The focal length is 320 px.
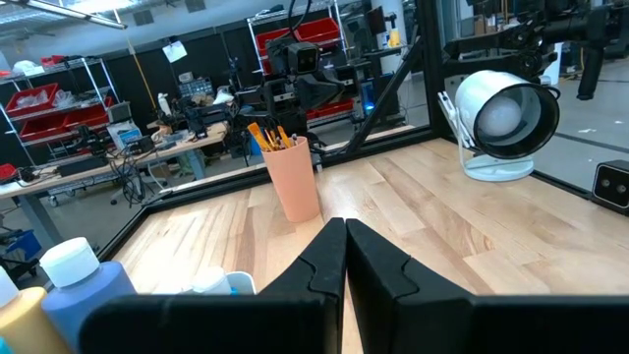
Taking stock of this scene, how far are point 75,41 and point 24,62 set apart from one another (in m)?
0.691

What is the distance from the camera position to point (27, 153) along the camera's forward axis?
168.70 inches

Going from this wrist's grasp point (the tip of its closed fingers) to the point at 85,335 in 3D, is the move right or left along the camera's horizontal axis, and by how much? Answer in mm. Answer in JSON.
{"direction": "left", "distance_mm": 37}

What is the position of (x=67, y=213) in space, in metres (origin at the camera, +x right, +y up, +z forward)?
(-3.105, -0.420, 3.912)

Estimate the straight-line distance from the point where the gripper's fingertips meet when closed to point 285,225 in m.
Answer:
0.438

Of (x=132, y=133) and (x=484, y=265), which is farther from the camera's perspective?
(x=132, y=133)

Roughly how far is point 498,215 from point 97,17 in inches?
210.47

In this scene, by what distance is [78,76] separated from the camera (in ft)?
14.309

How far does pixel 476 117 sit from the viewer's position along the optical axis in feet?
1.436

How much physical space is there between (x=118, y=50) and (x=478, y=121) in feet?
17.146

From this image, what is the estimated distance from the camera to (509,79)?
1.452 ft

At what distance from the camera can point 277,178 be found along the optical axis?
50.4cm

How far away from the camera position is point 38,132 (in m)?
4.312

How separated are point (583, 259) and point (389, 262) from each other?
1.165 ft

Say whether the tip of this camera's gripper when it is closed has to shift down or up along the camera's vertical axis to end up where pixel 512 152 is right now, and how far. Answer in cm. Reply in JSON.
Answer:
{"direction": "up", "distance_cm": 5.9}

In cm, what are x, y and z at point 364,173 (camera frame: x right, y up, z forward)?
(9.9, 1.4, 67.0)

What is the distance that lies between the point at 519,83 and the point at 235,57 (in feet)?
15.289

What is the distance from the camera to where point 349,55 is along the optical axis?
13.878ft

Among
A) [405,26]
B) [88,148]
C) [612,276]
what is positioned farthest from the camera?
[405,26]

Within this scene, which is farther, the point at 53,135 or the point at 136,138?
the point at 53,135

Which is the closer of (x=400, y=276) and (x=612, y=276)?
(x=400, y=276)

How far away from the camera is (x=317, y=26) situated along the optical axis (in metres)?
4.482

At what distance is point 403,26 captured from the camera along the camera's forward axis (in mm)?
3790

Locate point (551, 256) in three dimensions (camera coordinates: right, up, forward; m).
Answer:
(0.247, -0.080, 0.331)

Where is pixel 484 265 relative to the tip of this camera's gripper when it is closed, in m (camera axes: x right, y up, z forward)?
(0.171, -0.073, 0.233)

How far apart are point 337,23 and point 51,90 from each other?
4.057 metres

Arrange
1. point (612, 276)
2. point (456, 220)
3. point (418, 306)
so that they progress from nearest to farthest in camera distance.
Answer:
point (418, 306) < point (612, 276) < point (456, 220)
